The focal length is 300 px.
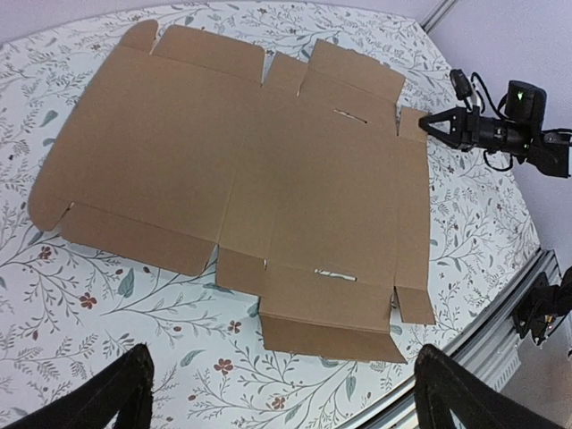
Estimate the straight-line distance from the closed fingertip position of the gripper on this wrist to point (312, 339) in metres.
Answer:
0.239

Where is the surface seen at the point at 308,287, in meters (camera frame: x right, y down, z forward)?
(0.030, 0.092, 0.354)

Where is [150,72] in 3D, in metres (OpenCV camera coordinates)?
(-0.192, -0.198, 0.382)

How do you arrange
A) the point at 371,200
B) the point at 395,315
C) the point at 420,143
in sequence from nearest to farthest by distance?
the point at 395,315 < the point at 371,200 < the point at 420,143

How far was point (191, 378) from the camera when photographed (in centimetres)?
28.1

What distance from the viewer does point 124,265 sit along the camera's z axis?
298 millimetres

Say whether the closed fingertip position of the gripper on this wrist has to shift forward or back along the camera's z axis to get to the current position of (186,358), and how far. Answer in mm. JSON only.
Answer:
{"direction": "forward", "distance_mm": 194}

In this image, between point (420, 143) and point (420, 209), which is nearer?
point (420, 209)

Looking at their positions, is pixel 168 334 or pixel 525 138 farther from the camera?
pixel 525 138

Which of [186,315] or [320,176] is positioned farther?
[320,176]

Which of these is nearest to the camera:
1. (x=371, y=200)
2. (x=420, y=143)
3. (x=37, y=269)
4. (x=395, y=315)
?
(x=37, y=269)

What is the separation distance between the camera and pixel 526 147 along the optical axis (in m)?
0.388

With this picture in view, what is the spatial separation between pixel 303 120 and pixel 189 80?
17.6 centimetres

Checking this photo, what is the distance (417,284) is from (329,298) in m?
0.147

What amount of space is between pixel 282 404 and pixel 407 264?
0.835ft

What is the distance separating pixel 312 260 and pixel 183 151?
0.209 meters

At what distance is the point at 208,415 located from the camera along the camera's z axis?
271 millimetres

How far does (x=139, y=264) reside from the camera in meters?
0.304

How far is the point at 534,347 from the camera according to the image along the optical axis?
46.0 centimetres

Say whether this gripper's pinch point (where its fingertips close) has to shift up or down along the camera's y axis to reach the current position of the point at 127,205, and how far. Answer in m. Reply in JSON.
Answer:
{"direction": "up", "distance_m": 0.058}

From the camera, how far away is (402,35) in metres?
0.642

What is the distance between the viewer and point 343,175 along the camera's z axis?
1.393ft

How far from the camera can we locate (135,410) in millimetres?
77

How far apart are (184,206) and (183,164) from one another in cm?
5.5

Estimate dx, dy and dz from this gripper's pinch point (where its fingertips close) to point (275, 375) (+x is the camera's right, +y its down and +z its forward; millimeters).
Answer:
(-9, 134, 216)

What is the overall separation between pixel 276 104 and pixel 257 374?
0.362 meters

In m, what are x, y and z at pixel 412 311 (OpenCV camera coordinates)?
(0.172, 0.135, 0.366)
